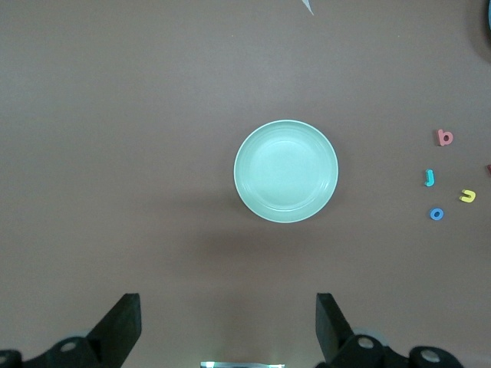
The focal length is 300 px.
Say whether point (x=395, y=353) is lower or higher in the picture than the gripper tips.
lower
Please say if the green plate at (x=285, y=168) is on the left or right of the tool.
right
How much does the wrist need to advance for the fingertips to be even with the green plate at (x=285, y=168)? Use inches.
16.8 inches
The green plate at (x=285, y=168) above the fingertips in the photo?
yes
